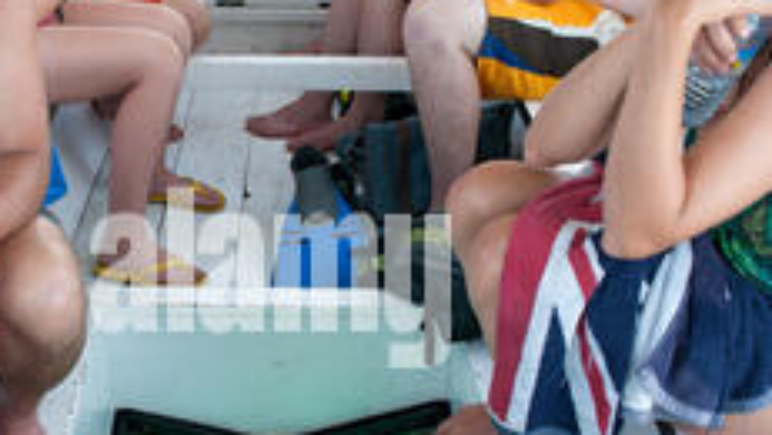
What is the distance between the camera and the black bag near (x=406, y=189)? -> 277.9 cm
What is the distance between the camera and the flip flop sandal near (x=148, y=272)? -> 257.6 cm
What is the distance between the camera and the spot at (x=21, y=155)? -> 203.9 cm
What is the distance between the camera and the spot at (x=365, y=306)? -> 240.9 cm
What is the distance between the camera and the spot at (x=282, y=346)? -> 242.0 cm
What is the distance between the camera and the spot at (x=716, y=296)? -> 174.8 cm
